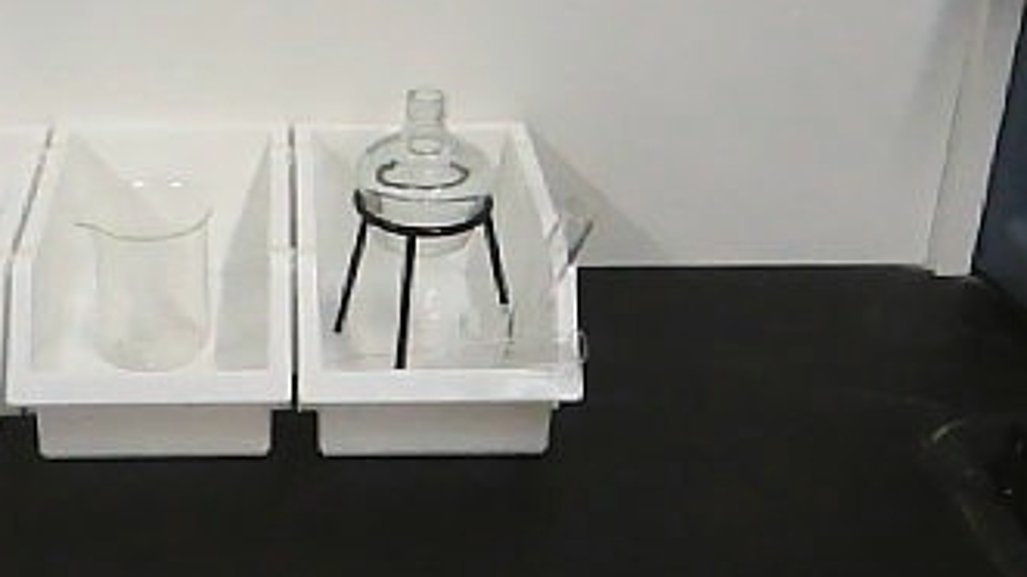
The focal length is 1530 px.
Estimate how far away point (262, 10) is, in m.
0.98
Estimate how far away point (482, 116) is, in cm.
101.3
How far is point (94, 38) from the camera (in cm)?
98.6
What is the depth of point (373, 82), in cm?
100.5
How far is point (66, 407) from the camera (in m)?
0.84
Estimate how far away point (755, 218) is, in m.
1.05
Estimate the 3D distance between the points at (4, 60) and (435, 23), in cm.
28.0
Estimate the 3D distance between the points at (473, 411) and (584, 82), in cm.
26.3
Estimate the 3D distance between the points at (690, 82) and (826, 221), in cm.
15.2
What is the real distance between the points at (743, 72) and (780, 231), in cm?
12.4
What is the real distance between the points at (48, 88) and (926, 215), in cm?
60.7
